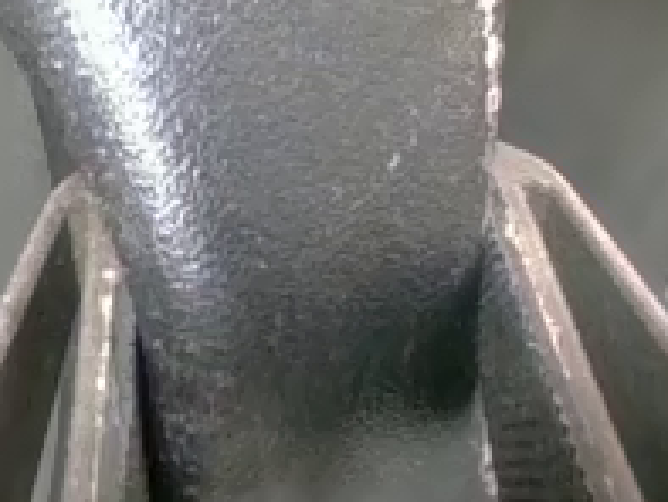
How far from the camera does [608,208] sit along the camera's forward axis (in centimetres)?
27.7

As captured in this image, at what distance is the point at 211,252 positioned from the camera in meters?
0.10

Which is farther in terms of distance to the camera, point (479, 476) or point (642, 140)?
point (642, 140)

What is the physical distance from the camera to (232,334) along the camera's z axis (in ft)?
0.34

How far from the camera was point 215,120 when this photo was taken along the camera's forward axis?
94 mm

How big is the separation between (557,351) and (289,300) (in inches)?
0.97

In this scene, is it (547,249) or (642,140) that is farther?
(642,140)

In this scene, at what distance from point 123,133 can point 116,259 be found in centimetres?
1.4

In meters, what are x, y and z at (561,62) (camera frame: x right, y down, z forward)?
(0.054, -0.046, 0.273)

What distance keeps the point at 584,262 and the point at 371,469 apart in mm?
32

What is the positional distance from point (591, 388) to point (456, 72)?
3.0 cm

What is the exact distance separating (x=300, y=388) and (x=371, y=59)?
3.3cm

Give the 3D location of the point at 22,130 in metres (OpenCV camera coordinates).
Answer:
(-0.071, -0.028, 0.244)

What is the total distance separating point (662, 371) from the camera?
93 millimetres

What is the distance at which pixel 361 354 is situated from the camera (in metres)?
0.11

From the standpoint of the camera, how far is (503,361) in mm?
105

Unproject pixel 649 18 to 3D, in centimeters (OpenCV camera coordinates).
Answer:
(7.7, -5.8, 27.9)

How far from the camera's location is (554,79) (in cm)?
27.3

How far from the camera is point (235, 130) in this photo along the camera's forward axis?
0.09m
